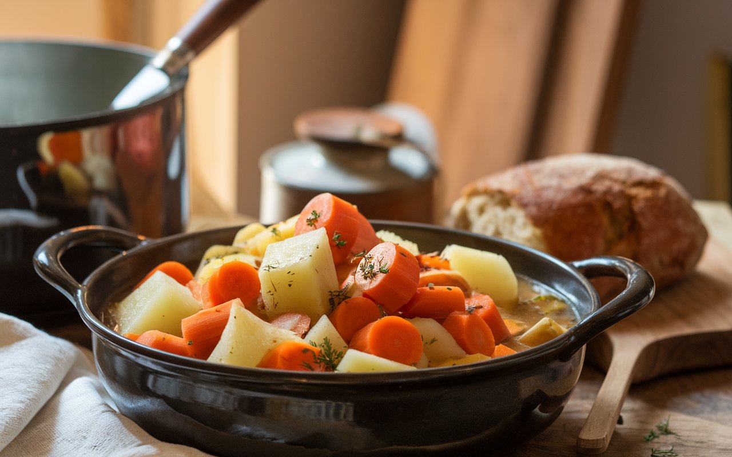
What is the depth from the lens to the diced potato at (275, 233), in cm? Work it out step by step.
Edges: (246, 250), (299, 215)
Actual span across the line of sight ≈ 2.9 cm
Apparent span = sqrt((299 - 246)^2 + (250 - 215)^2) = 64 px
Focal length ≈ 1840 px
Depth = focal length * actual span / apparent span = 1840 * 2.9 / 64 = 83.4 cm
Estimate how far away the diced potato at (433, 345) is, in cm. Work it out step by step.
Edges: (418, 317), (439, 364)
Actual span across the line of sight ≈ 2.2 cm
Apparent span = sqrt((439 - 418)^2 + (364 - 317)^2) = 51 px
Depth = focal length * actual span / apparent span = 1840 * 2.2 / 51 = 79.4 cm
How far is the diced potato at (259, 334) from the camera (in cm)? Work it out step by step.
Edges: (229, 310), (302, 341)
Actual span across the line of sight ≈ 3.3 cm
Apparent span = sqrt((302 - 229)^2 + (341 - 310)^2) = 79 px
Depth = focal length * actual span / apparent span = 1840 * 3.3 / 79 = 76.9 cm
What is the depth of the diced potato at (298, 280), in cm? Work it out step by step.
Edges: (314, 230), (314, 322)
Actual span across the line of sight ≈ 4.0 cm
Apparent span = 322 - 230 = 92 px
Depth = focal length * actual span / apparent span = 1840 * 4.0 / 92 = 80.0 cm
